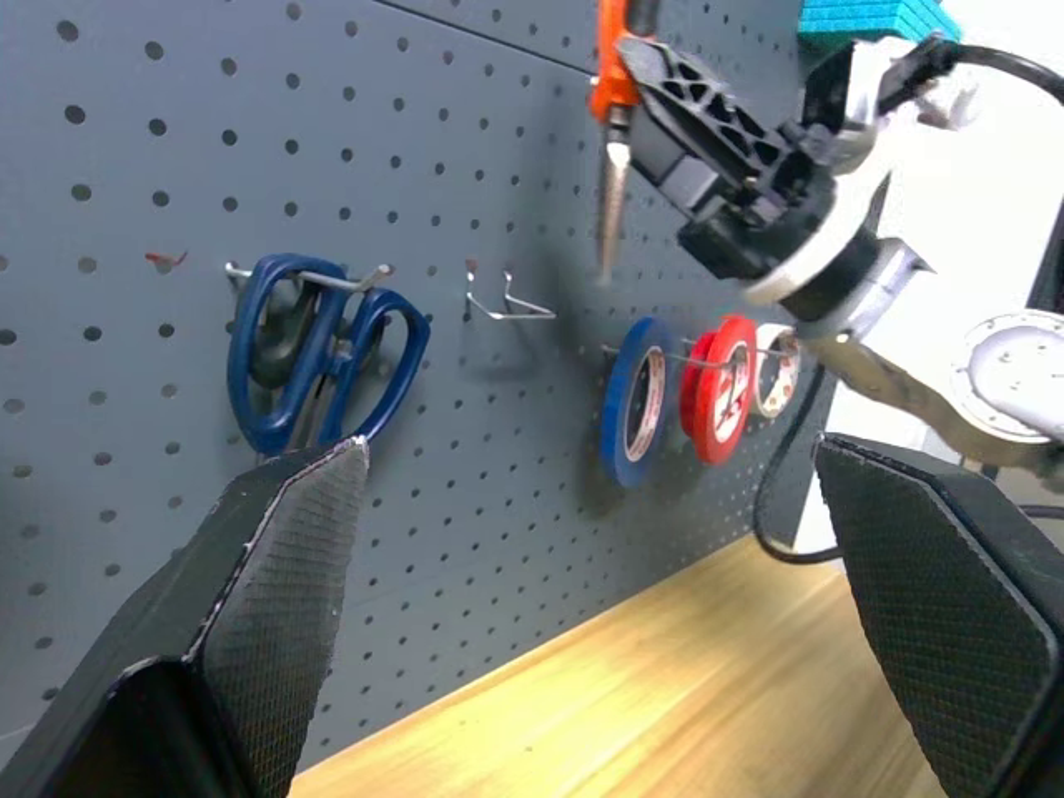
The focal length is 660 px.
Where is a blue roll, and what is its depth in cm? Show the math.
Position in the image: (634, 433)
Edge pixels: (615, 478), (663, 323)
Apparent size = √((663 - 615)² + (478 - 323)²) = 162 px
Physical size ≈ 10.9 cm
Depth = focal length × physical size / apparent size = 660 × 10.9 / 162 = 44.4 cm
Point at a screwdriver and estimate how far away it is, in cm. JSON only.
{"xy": [615, 117], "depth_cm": 27.4}
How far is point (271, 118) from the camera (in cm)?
24.7
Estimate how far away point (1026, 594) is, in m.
0.06
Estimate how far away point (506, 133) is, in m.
0.32
